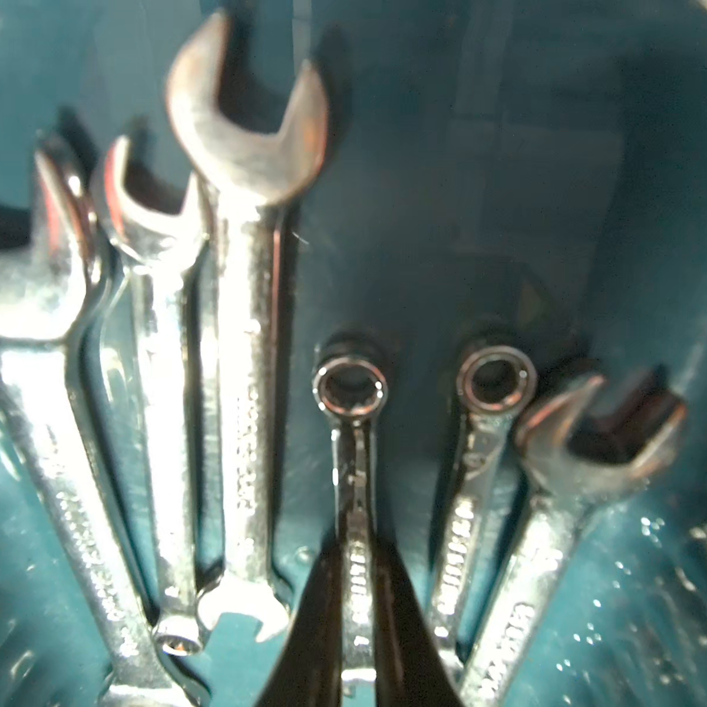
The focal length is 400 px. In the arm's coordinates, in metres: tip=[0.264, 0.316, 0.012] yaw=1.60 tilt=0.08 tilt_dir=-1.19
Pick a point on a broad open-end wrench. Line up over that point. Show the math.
Broad open-end wrench: pixel (14, 303)
Going straight down, the gripper lands at: (357, 574)
Offset right in the image ≈ -0.055 m
Offset up in the image ≈ 0.065 m
Image right, in the arm's axes = (cos(yaw), sin(yaw)) = (cos(1.60), sin(1.60)) = (-0.029, 1.000)
Image up, in the arm's axes = (-sin(yaw), cos(yaw)) = (-1.000, -0.029)
Move = offset right * image right + offset up * image up = -0.055 * (-0.029, 1.000) + 0.065 * (-1.000, -0.029) = (-0.063, -0.057) m
Target = tip + move = (0.264, 0.316) + (-0.063, -0.057) = (0.201, 0.259) m
Distance to move = sqrt((-0.063)^2 + (-0.057)^2) = 0.085 m
Already lined up (within 0.02 m)? 0.085 >= 0.02, so no
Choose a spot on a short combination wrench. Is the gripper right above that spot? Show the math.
Short combination wrench: pixel (575, 484)
Going straight down, the gripper lands at: (357, 574)
Offset right in the image ≈ 0.040 m
Offset up in the image ≈ 0.034 m
Image right, in the arm's axes = (cos(yaw), sin(yaw)) = (cos(1.60), sin(1.60)) = (-0.029, 1.000)
Image up, in the arm's axes = (-sin(yaw), cos(yaw)) = (-1.000, -0.029)
Move = offset right * image right + offset up * image up = 0.040 * (-0.029, 1.000) + 0.034 * (-1.000, -0.029) = (-0.035, 0.039) m
Target = tip + move = (0.264, 0.316) + (-0.035, 0.039) = (0.229, 0.355) m
Distance to move = sqrt((-0.035)^2 + 0.039^2) = 0.052 m
Lined up (within 0.02 m)? 0.052 >= 0.02, so no
